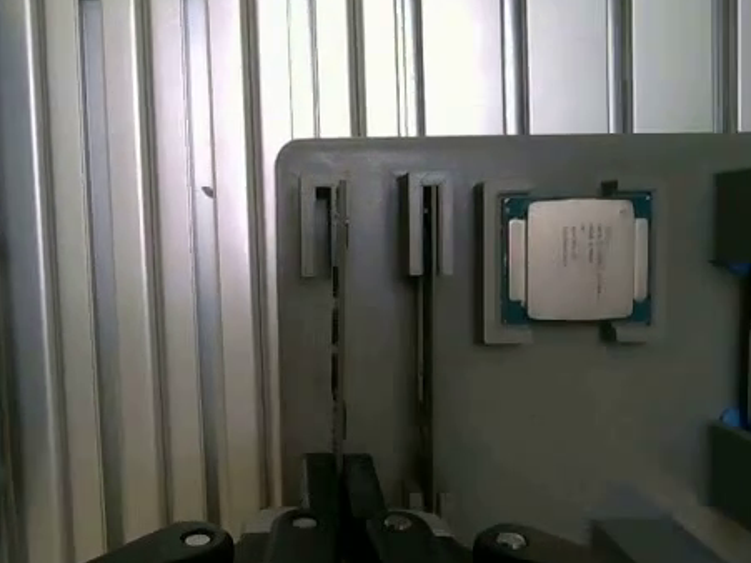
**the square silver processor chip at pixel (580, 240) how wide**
Roughly 38 millimeters.

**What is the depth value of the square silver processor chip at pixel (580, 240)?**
Roughly 229 millimeters.

